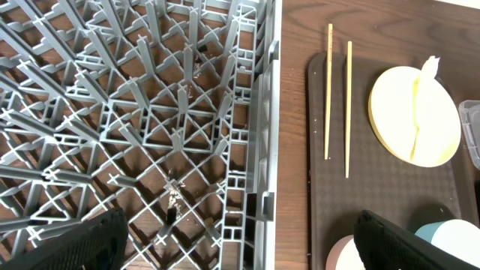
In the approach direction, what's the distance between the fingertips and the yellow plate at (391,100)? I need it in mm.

351 mm more.

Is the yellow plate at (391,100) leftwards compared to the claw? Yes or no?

no

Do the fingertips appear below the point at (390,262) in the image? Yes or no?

No.

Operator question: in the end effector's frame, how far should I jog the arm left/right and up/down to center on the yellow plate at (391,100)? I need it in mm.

Shift 270 mm to the right and 64 mm down.

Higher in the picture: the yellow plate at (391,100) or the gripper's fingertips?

In the picture, the yellow plate at (391,100) appears higher than the gripper's fingertips.

